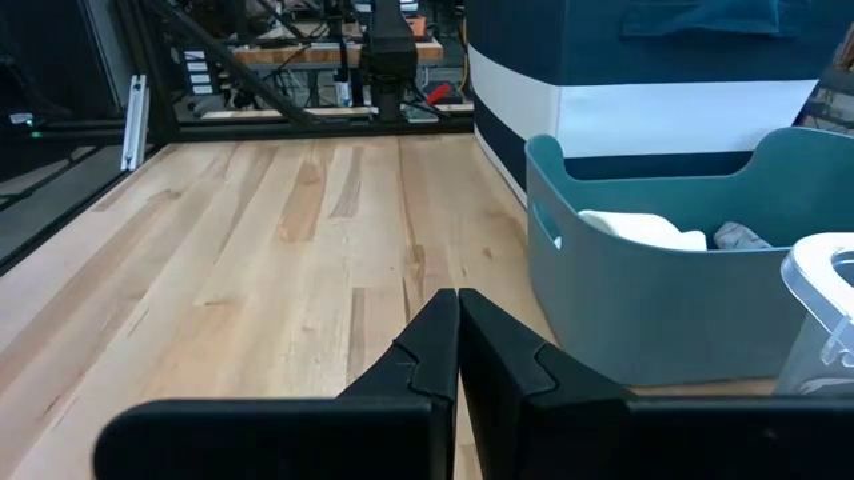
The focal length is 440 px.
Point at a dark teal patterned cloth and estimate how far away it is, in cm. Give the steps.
Position in the image: (650, 24)
Edges: (625, 18), (805, 18)
Apparent size = 805 - 625 = 180 px
Physical size: about 14.0 cm
Distance = focal length * physical size / apparent size = 440 * 14.0 / 180 = 34.2 cm
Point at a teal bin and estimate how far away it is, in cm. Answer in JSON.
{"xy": [671, 318], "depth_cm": 23.7}
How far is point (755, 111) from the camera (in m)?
0.37
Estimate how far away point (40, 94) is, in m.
0.68
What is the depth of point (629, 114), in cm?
37.2
